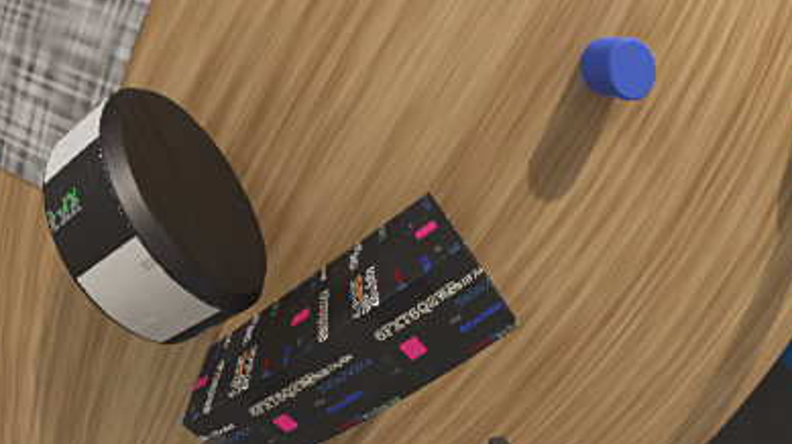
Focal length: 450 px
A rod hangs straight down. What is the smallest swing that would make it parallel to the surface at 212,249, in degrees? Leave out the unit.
0
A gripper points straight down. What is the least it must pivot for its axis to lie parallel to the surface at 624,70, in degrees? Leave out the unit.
90
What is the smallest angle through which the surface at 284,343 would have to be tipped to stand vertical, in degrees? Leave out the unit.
0
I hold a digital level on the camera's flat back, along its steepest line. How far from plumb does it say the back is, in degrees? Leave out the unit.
68
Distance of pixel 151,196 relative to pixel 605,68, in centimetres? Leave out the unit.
16.9
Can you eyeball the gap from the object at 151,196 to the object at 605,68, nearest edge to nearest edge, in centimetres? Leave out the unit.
15.2
